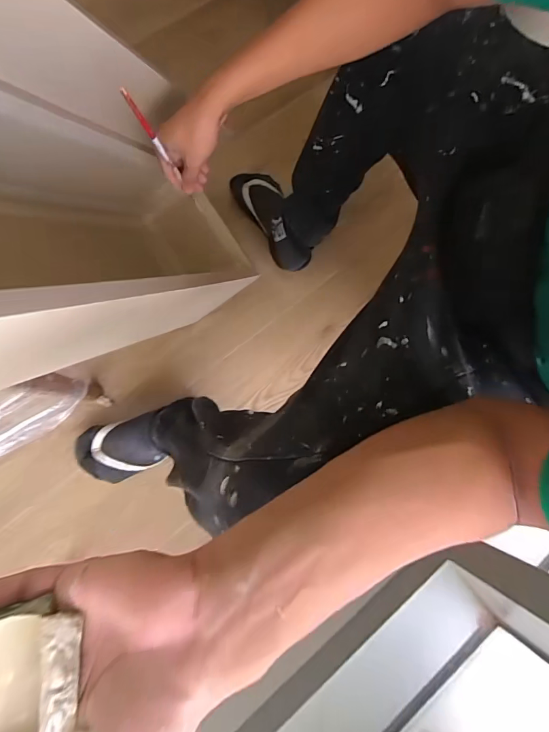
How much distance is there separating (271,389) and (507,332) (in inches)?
17.84

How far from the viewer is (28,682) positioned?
24.4 cm

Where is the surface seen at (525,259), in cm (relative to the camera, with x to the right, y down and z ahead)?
(28.0, -12.5, 45.6)

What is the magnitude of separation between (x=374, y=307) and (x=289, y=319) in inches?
17.09

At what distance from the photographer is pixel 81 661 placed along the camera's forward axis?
23.3cm

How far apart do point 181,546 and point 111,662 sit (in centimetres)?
55.2

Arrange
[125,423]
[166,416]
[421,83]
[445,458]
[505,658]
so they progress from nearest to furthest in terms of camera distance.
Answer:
[445,458] → [421,83] → [166,416] → [125,423] → [505,658]

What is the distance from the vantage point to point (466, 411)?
1.092ft

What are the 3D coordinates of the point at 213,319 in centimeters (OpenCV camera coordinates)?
(-13.5, -10.8, 82.8)

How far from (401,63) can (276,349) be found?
1.734 ft

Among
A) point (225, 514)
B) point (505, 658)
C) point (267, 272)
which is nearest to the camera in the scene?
point (225, 514)

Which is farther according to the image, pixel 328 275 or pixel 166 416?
pixel 328 275

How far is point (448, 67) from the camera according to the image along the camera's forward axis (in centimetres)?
48.6

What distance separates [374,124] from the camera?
0.567m

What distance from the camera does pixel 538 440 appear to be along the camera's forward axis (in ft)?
1.020

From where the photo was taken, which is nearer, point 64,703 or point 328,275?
point 64,703

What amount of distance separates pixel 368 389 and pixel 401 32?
34.8cm

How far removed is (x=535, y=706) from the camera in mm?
1119

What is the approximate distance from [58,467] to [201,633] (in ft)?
2.264

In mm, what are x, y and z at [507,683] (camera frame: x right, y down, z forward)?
(571, 771, 1155)

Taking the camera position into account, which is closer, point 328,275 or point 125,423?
point 125,423

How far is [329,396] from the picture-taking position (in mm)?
343

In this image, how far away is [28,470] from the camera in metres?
0.767
